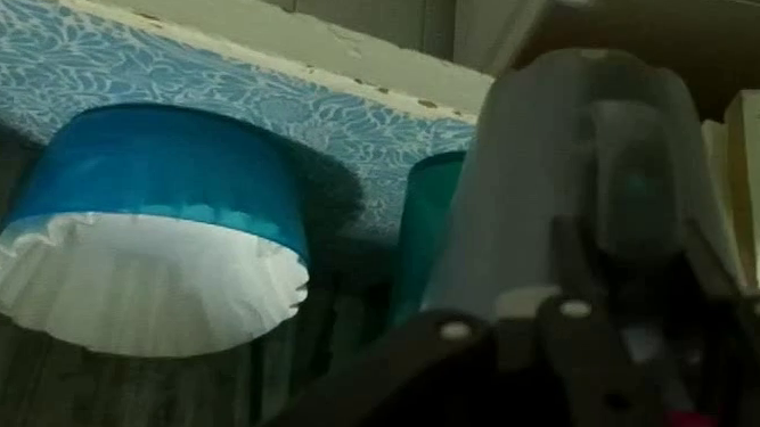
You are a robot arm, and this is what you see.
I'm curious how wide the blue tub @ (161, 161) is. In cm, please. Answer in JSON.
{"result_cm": 10.7}

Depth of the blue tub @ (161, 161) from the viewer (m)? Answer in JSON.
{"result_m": 0.304}

